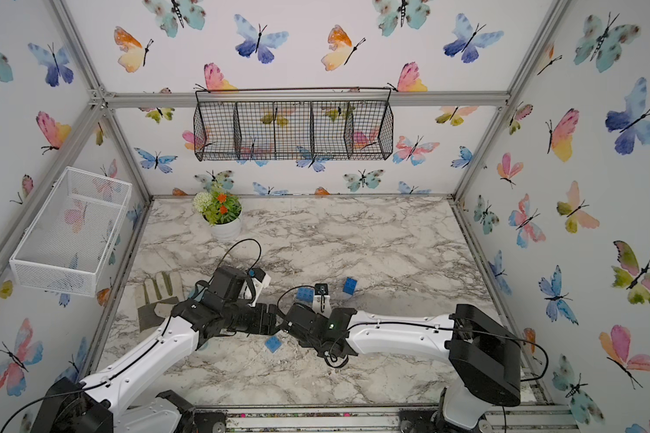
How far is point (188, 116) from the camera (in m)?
0.90
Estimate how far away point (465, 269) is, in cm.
102.9
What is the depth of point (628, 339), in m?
0.64
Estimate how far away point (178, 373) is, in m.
0.84
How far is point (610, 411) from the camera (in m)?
0.70
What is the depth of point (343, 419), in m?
0.78
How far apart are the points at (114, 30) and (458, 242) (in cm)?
118.3
